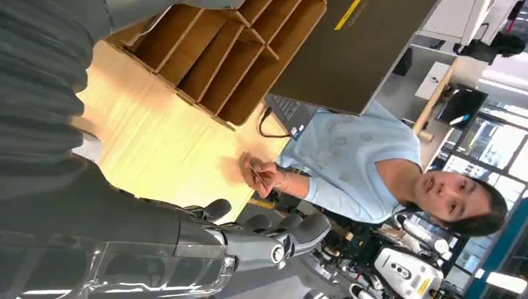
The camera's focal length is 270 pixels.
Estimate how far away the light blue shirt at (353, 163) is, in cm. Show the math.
Physical size ≈ 41.3 cm
Edges: (321, 205), (392, 115)
Apparent size = √((392 - 321)² + (205 - 115)²) = 115 px
Depth = focal length × physical size / apparent size = 270 × 41.3 / 115 = 97.0 cm
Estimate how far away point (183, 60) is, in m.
0.29
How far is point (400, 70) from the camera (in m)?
2.71
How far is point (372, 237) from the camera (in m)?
1.96
